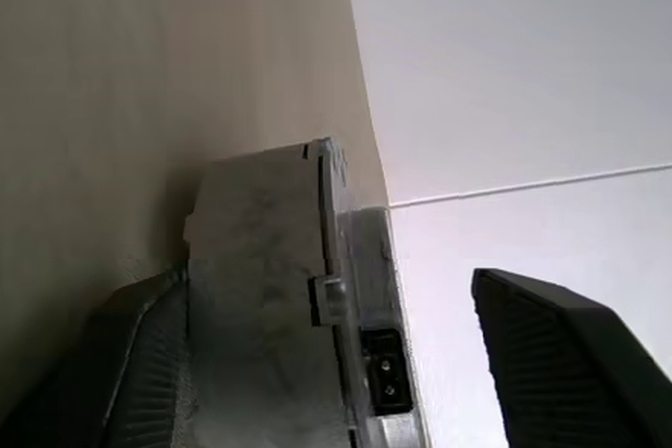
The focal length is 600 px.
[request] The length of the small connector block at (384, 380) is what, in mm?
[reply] around 15mm
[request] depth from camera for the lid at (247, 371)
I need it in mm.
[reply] 102mm, roughly.
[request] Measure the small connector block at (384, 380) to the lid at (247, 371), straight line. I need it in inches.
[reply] I'd say 1.0in.
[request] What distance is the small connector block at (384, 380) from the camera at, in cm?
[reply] Maybe 10.6cm.
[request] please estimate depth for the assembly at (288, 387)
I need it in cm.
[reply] It's roughly 10.0cm from the lens.
